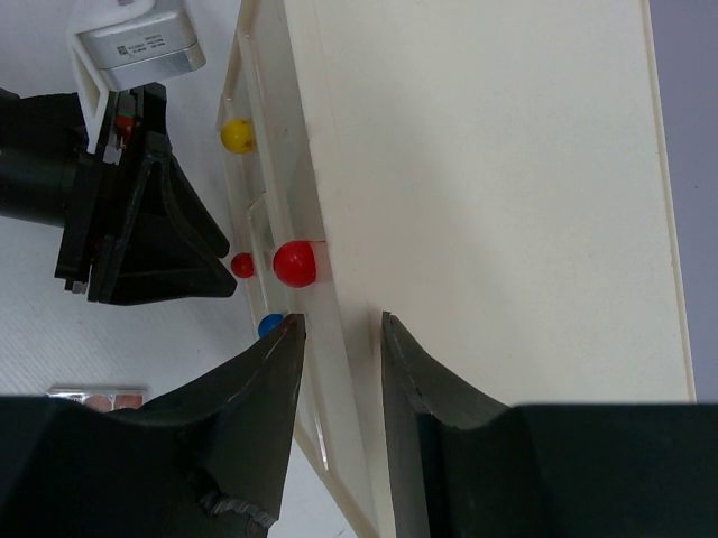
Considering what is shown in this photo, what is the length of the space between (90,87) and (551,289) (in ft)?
0.691

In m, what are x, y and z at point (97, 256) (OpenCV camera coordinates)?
(-0.138, -0.010, 0.230)

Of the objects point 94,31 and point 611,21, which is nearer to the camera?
point 94,31

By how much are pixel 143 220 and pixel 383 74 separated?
15.0 centimetres

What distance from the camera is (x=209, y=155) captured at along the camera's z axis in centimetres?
35.1

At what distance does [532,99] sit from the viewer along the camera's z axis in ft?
0.582

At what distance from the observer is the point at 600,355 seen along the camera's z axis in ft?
0.652

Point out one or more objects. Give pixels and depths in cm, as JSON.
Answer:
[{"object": "larger red knob", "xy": [294, 263], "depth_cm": 16.3}]

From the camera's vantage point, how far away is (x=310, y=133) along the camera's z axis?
138 millimetres

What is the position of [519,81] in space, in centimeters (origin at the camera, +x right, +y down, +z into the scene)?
(6.4, -7.8, 17.4)

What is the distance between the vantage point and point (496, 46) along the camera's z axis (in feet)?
0.552

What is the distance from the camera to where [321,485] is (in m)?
0.392

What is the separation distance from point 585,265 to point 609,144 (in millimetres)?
56

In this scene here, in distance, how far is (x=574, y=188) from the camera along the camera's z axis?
0.618 feet

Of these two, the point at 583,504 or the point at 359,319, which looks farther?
the point at 359,319

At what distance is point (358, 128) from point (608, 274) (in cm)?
13.4

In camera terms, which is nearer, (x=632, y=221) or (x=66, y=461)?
(x=66, y=461)

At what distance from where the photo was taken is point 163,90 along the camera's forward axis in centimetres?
24.8
